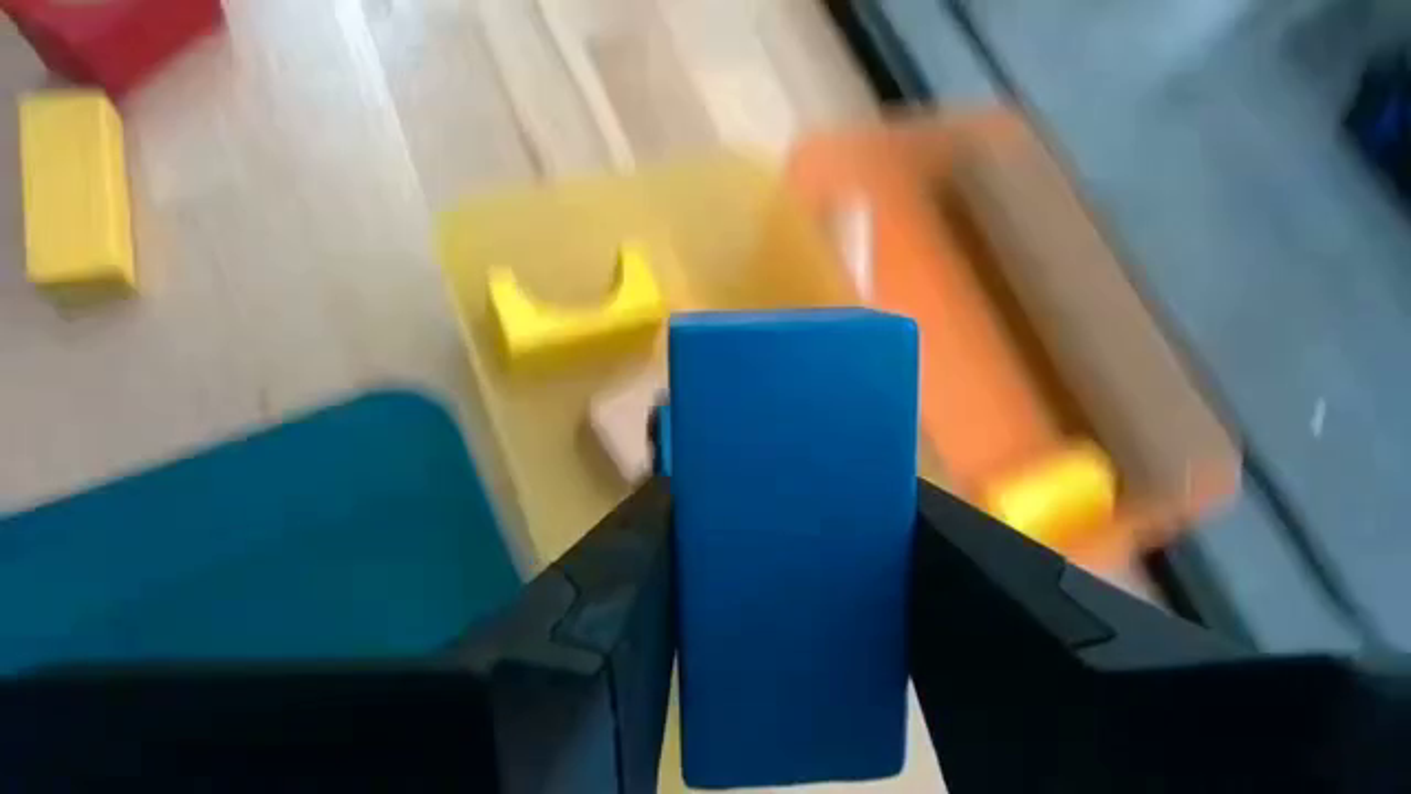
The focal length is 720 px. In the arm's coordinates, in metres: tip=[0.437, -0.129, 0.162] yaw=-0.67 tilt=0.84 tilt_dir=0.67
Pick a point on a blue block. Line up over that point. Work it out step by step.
Blue block: pixel (792, 530)
Spot straight below the gripper: (775, 520)
Offset right in the image ≈ -0.006 m (measured parallel to the ground, though from here the point appears right of the landing spot)
Offset up in the image ≈ -0.007 m
Image right, in the arm's axes = (cos(yaw), sin(yaw)) = (cos(-0.67), sin(-0.67)) = (0.784, -0.621)
Image up, in the arm's axes = (-sin(yaw), cos(yaw)) = (0.621, 0.784)
Move = offset right × image right + offset up × image up = -0.006 × (0.784, -0.621) + (-0.007) × (0.621, 0.784) = (-0.009, -0.002) m
Target = tip + move = (0.437, -0.129) + (-0.009, -0.002) = (0.428, -0.131) m
Distance to move = √((-0.009)² + (-0.002)²) = 0.009 m
Lined up before moving (within 0.02 m)? 0.009 < 0.02, so yes
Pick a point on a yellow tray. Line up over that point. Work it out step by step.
Yellow tray: pixel (662, 243)
Spot straight below the gripper: (775, 520)
Offset right in the image ≈ 0.004 m
Offset up in the image ≈ 0.155 m
Image right, in the arm's axes = (cos(yaw), sin(yaw)) = (cos(-0.67), sin(-0.67)) = (0.784, -0.621)
Image up, in the arm's axes = (-sin(yaw), cos(yaw)) = (0.621, 0.784)
Move = offset right × image right + offset up × image up = 0.004 × (0.784, -0.621) + 0.155 × (0.621, 0.784) = (0.099, 0.119) m
Target = tip + move = (0.437, -0.129) + (0.099, 0.119) = (0.536, -0.010) m
Distance to move = √(0.099² + 0.119²) = 0.155 m
Lined up before moving (within 0.02 m)? 0.155 ≥ 0.02, so no
